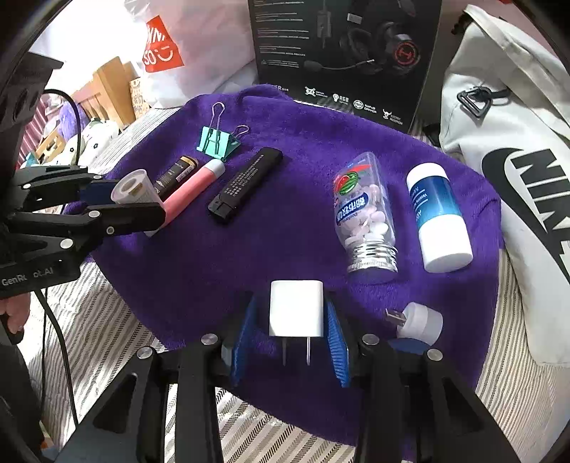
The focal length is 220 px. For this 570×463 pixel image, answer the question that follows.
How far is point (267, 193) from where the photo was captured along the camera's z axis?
16.6cm

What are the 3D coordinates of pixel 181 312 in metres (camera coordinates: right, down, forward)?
(-0.071, 0.046, 0.128)

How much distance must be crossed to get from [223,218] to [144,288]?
8.0 cm

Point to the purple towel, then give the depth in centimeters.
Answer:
(303, 149), 18.7 centimeters

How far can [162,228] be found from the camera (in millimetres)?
158

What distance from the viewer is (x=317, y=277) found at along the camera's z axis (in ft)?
0.441

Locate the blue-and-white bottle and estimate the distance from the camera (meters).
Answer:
[440,217], 0.111 meters

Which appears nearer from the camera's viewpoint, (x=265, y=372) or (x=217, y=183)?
(x=265, y=372)

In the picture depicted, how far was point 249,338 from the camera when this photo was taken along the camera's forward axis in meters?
0.091

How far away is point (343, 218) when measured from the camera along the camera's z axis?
0.129 metres

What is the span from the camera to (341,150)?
7.09 inches

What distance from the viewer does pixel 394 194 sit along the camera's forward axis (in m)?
0.158

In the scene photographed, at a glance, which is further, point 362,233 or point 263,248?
point 263,248

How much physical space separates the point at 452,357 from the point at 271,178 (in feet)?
0.623

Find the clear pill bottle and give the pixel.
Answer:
(363, 213)

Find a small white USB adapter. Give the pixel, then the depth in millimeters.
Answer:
(420,322), 96 millimeters

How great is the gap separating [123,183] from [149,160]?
9.2 centimetres

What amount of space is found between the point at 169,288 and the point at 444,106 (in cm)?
30.1

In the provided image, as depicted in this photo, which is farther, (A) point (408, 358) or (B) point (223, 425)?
(B) point (223, 425)

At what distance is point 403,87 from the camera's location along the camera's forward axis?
0.161 m

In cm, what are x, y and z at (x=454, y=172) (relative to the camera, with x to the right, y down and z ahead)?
(13.5, -5.8, 13.6)
